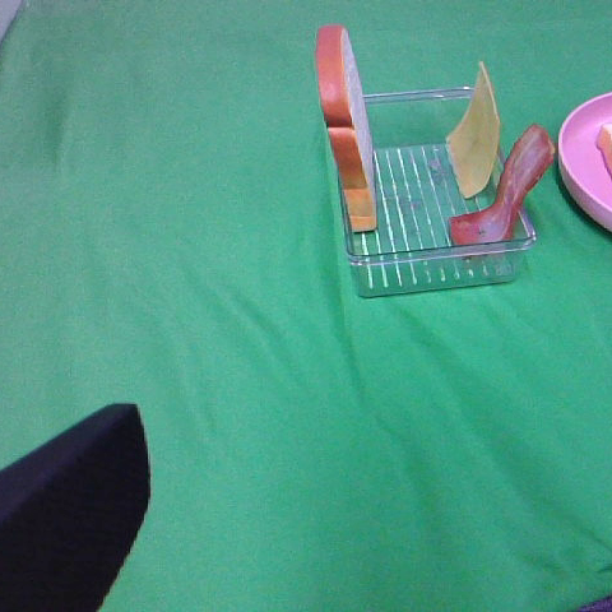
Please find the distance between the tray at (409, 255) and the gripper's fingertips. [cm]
Approximately 32.1 centimetres
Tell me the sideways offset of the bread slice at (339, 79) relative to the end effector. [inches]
1.3 inches left
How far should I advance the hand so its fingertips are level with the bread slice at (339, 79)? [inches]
Approximately 12.9 inches
